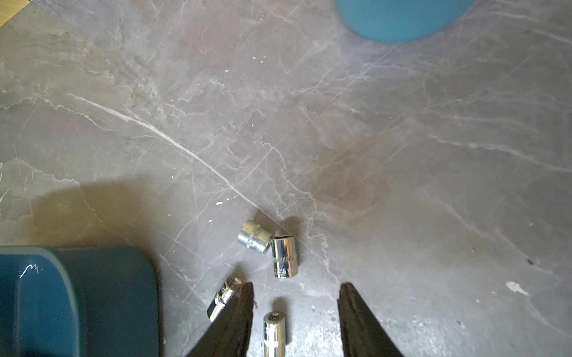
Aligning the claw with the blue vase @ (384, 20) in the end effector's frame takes 2.3 inches to the right and 4.5 inches up.
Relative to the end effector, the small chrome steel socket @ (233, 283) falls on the left.
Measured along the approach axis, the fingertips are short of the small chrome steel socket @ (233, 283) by 1.8 inches.
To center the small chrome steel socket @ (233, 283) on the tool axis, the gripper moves 1.8 inches to the left and 2.1 inches down.
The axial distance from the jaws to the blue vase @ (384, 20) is 3.6 inches.
